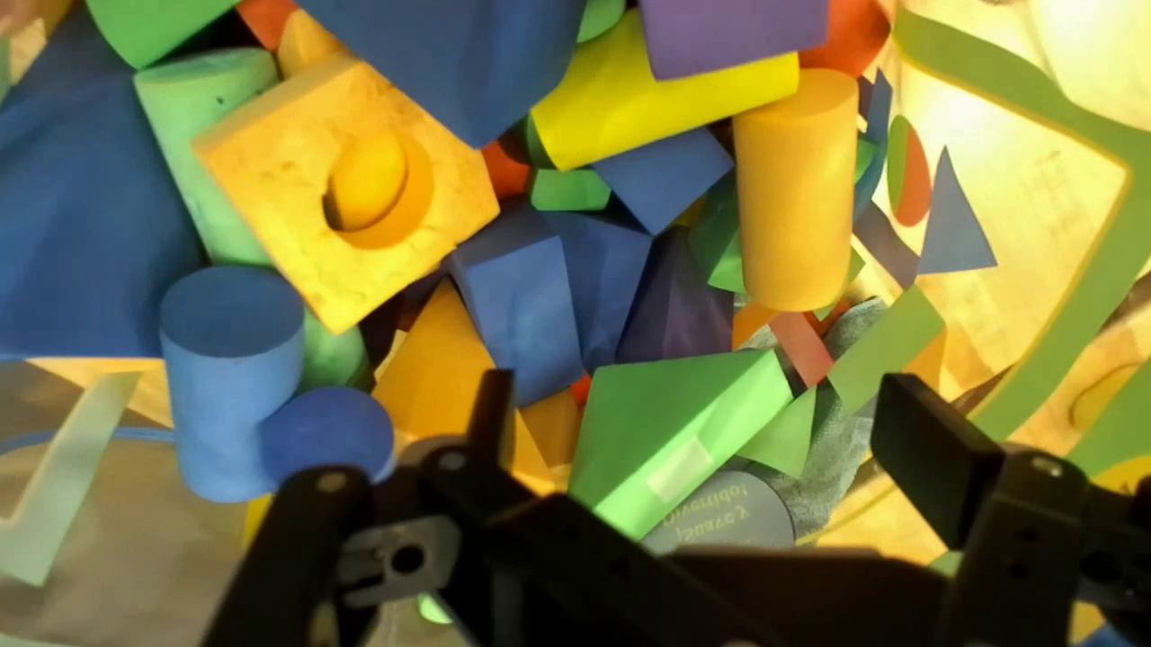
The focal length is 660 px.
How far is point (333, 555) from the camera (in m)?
0.09
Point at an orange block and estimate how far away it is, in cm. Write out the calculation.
Position in the image: (509, 172)
Edge pixels: (501, 147), (517, 195)
Span in pixels = √((517 - 501)² + (195 - 147)²) = 51 px
True span ≈ 2.1 cm
Depth = focal length × true span / span in pixels = 660 × 2.1 / 51 = 27.2 cm
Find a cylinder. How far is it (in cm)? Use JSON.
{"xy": [793, 133], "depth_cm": 20.7}
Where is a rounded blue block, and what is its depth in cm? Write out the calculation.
Position in the image: (329, 429)
Edge pixels: (260, 436), (393, 433)
Span in pixels = √((393 - 260)² + (436 - 433)²) = 133 px
True span ≈ 4.0 cm
Depth = focal length × true span / span in pixels = 660 × 4.0 / 133 = 19.8 cm
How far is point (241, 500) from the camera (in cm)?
22.3
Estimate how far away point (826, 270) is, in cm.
23.7
